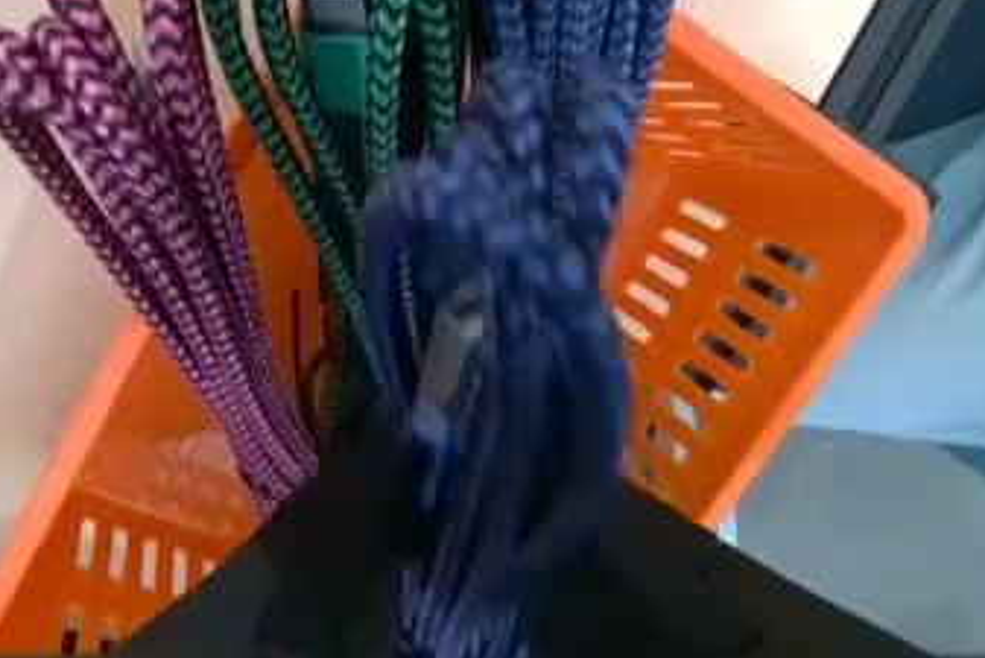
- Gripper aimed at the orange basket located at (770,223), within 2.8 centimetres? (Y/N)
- N
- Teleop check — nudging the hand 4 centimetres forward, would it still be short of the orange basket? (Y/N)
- Y
